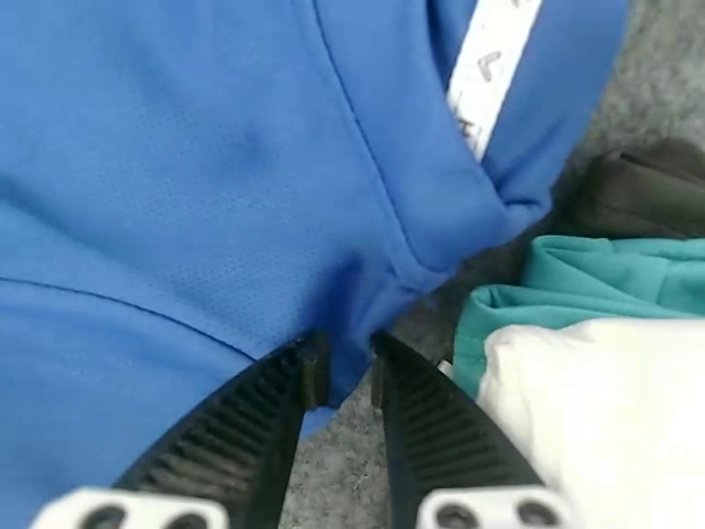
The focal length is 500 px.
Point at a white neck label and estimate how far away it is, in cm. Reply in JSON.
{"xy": [500, 28], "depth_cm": 11.0}
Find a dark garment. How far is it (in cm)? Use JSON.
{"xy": [635, 193], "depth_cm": 11.5}
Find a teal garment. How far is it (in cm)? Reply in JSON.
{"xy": [576, 280], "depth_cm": 11.6}
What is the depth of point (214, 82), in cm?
11.7
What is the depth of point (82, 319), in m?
0.126
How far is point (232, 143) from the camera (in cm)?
12.1
